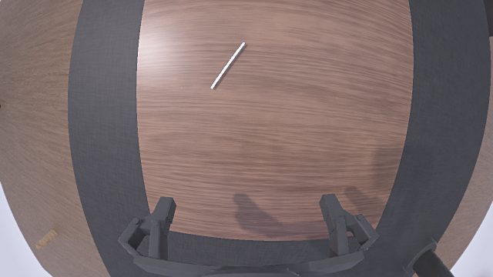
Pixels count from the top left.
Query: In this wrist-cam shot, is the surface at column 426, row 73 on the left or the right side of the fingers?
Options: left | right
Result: right
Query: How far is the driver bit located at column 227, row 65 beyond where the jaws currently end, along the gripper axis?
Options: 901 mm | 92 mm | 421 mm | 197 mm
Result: 92 mm
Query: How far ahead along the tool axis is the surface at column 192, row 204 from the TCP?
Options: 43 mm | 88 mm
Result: 43 mm
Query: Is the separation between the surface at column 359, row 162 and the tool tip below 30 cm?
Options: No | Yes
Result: Yes
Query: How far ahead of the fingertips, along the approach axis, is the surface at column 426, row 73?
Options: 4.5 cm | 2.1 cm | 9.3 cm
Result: 9.3 cm
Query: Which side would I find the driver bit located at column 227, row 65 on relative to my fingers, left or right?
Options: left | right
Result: left
